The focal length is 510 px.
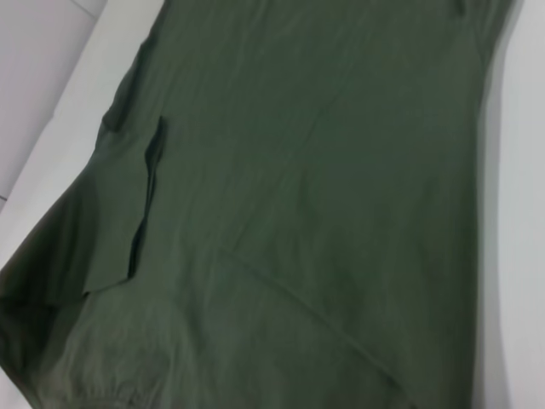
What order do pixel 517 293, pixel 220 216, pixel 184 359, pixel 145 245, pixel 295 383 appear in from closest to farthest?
pixel 517 293 → pixel 295 383 → pixel 184 359 → pixel 220 216 → pixel 145 245

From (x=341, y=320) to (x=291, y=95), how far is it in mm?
188

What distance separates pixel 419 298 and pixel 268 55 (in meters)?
0.272

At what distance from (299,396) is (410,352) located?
0.061 m

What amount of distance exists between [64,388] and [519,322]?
14.03 inches

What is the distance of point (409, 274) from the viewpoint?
0.242 metres

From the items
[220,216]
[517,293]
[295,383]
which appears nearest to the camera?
[517,293]

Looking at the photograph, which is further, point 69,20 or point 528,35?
point 69,20

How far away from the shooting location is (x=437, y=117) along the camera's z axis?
0.270 meters

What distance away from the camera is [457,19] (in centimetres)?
29.5

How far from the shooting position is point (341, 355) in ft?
0.807

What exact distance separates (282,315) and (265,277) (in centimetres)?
3.2

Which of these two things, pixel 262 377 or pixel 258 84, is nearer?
pixel 262 377

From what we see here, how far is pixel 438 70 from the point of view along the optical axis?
0.285 metres

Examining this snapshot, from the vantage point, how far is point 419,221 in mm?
251

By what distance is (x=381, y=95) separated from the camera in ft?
1.011

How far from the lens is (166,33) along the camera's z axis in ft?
2.137

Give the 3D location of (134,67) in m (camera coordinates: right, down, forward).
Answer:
(-0.181, -0.176, 0.656)

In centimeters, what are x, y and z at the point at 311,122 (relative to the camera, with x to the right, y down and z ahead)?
(2.3, -5.7, 34.7)

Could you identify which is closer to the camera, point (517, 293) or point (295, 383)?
point (517, 293)

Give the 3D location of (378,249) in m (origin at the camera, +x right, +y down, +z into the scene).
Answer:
(0.051, 0.021, 0.259)

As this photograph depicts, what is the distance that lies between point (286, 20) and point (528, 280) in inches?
12.42

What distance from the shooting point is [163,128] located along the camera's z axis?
1.708 feet
